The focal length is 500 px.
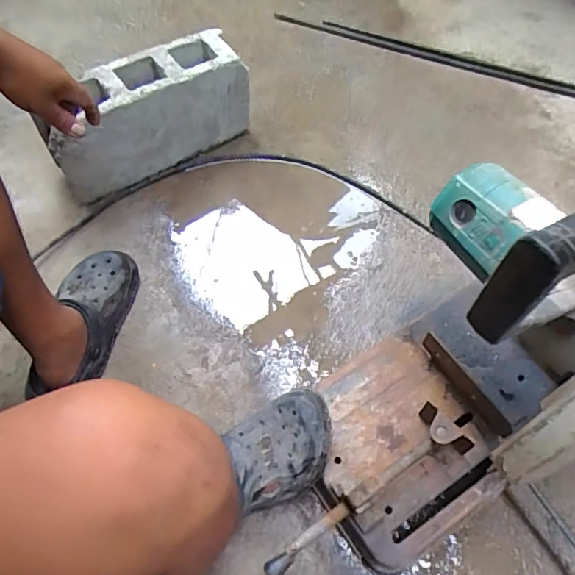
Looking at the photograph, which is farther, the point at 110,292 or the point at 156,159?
the point at 156,159

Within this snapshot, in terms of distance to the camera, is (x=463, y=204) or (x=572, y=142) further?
(x=572, y=142)

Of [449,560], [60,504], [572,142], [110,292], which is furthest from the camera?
[572,142]

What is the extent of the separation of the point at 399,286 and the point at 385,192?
216 mm

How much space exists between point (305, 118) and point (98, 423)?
1011mm

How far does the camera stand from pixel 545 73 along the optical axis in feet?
3.979

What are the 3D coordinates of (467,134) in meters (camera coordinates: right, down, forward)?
(0.396, -0.338, 1.107)

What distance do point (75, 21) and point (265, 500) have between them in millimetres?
1394

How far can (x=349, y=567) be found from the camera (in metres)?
0.683

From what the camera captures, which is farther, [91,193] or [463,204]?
[91,193]

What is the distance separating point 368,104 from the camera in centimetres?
117.5

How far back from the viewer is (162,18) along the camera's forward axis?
4.396ft

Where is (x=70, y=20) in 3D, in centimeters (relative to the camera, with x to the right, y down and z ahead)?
(-61.6, -75.5, 142.4)

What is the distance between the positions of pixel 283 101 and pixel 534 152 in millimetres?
573

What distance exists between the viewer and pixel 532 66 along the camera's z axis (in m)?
1.222

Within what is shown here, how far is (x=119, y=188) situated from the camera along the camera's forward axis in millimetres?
1006

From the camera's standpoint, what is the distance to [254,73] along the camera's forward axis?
1226 millimetres

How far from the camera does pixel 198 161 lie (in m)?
1.058

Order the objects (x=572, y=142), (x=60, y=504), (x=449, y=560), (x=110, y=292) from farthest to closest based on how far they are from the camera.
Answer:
(x=572, y=142), (x=110, y=292), (x=449, y=560), (x=60, y=504)

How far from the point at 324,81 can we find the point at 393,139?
26.4 centimetres

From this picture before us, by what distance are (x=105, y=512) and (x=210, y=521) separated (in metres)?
0.084

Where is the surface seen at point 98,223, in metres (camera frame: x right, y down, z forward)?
(-0.366, -0.125, 0.974)

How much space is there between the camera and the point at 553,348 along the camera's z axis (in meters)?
0.472
